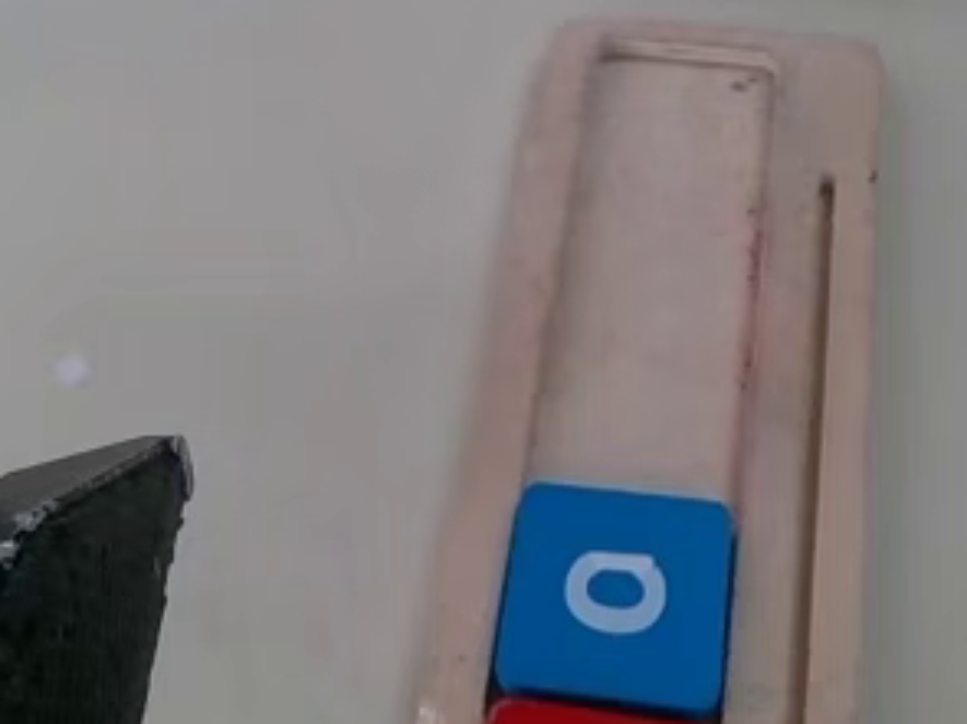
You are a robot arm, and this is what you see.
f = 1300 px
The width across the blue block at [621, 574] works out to 3 cm.
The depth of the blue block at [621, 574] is 18 cm.
